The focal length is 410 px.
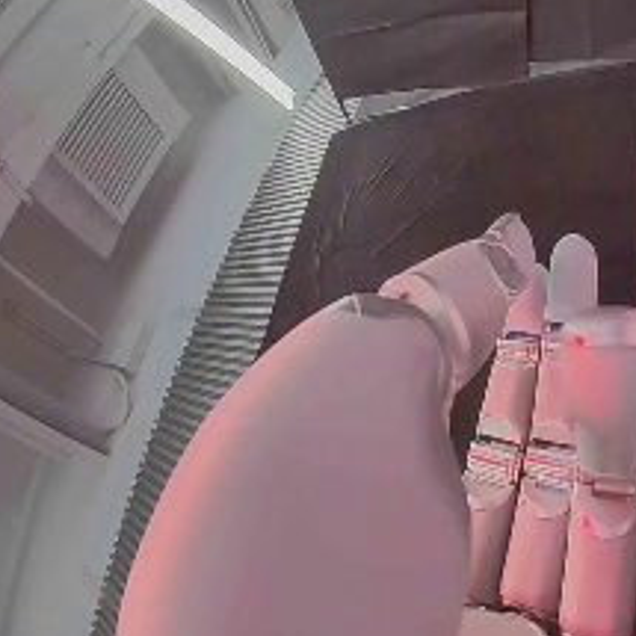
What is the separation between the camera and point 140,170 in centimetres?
186.4

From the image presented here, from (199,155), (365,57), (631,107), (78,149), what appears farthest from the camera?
(199,155)

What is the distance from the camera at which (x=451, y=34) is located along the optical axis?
42.03 inches

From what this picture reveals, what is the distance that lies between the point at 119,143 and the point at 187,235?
477 mm

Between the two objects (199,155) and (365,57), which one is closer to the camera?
(365,57)

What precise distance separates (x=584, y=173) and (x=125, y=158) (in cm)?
185.1

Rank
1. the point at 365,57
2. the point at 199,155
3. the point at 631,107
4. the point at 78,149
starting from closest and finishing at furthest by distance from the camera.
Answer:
the point at 631,107 < the point at 365,57 < the point at 78,149 < the point at 199,155

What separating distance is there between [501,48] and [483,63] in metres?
0.07

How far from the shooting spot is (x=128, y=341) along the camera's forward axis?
5.667 feet

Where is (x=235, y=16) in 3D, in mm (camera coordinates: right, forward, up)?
(-601, 2393, 1548)

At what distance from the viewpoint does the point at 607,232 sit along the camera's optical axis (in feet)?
2.35

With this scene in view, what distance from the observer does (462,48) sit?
1.09 meters

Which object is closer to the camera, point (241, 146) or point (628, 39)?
point (628, 39)

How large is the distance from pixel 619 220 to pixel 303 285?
2.851ft

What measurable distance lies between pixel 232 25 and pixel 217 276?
4.894ft

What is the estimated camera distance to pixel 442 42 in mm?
1098

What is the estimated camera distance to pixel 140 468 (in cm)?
146.5

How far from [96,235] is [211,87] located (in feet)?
2.97

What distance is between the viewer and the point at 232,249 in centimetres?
174.5

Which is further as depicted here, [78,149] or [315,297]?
[78,149]

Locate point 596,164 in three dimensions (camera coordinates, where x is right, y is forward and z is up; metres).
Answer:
(0.659, 0.804, 0.327)

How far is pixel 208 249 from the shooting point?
6.210ft

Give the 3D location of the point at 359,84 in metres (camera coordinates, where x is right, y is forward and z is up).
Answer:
(0.118, 1.325, 0.651)
